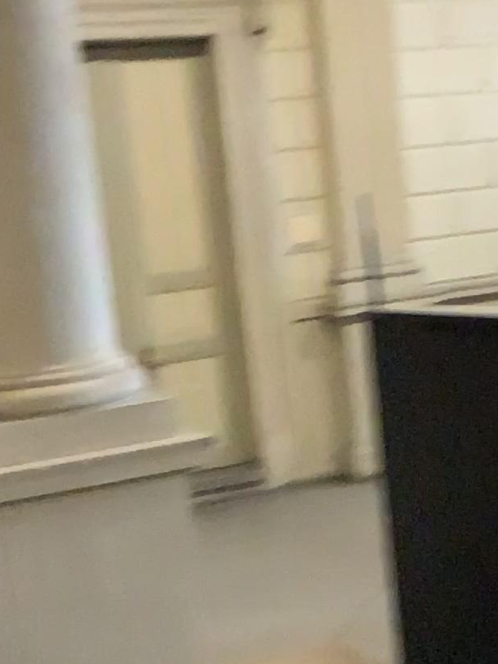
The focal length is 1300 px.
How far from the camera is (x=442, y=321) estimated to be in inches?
80.9

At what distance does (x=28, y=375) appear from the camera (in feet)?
13.6

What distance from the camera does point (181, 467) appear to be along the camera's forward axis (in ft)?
13.8

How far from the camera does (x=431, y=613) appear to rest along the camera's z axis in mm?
2183

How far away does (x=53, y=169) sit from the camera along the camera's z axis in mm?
4133

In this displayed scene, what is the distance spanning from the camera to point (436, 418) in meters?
2.10

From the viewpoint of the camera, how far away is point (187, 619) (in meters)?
4.34

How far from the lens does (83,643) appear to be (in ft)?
13.7

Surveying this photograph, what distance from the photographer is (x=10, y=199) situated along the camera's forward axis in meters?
4.12
